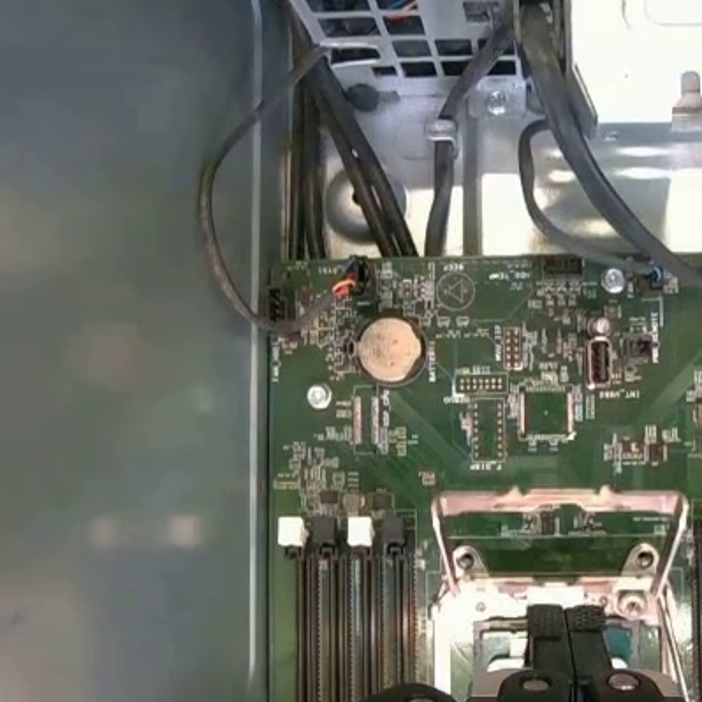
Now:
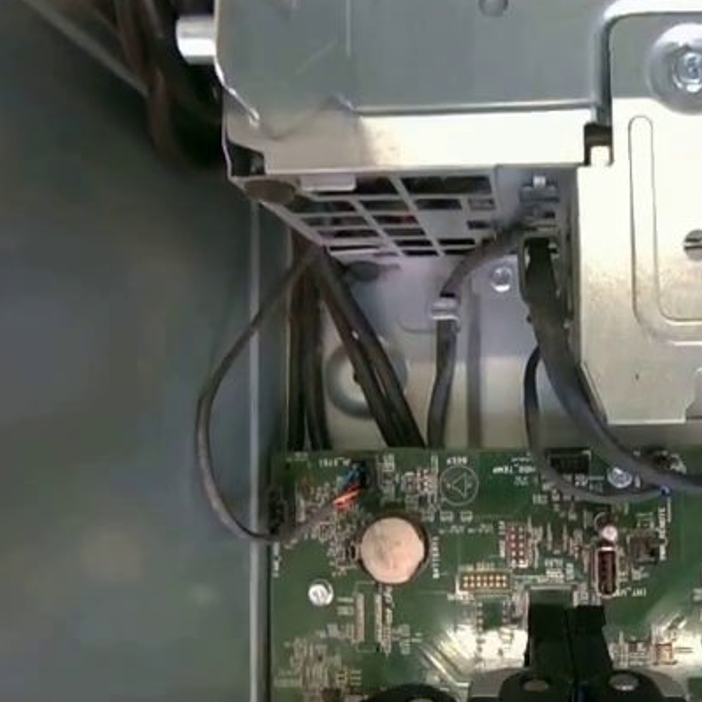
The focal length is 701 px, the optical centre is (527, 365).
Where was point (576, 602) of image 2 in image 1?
[570, 405]
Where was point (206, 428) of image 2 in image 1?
[209, 195]
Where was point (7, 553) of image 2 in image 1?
[20, 174]
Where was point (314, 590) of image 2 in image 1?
[312, 392]
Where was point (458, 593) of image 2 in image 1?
[454, 396]
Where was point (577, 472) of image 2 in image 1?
[572, 274]
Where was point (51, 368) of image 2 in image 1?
[63, 32]
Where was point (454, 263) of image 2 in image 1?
[452, 83]
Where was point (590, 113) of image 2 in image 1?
out of view
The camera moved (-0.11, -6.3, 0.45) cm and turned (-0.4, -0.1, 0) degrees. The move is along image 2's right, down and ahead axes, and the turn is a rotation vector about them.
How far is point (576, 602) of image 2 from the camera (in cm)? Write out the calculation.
Same point in image 1: (570, 405)
Lens distortion: small
With the camera's turn undone = (570, 405) rotated by (0.4, 0.1, 0) degrees = (571, 400)
Disparity in y = 400 - 602 = -202 px
Pixels from centre = 400 - 365 = 35 px
Depth = (focal length * move down - pixels from centre * move ahead) / disparity = (701 * (-6.3) - 35 * 0.45) / (-202) = (-4416.3 - 15.75) / (-202) = -4432.05 / (-202) = 21.9 cm
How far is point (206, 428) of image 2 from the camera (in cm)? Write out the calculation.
Same point in image 1: (209, 195)
Lens distortion: small
With the camera's turn undone = (209, 195) rotated by (0.4, 0.1, 0) degrees = (210, 190)
Disparity in y = 190 - 428 = -238 px
Pixels from centre = 190 - 365 = -175 px
Depth = (focal length * move down - pixels from centre * move ahead) / disparity = (701 * (-6.3) - (-175) * 0.45) / (-238) = (-4416.3 - (-78.75)) / (-238) = -4337.55 / (-238) = 18.2 cm
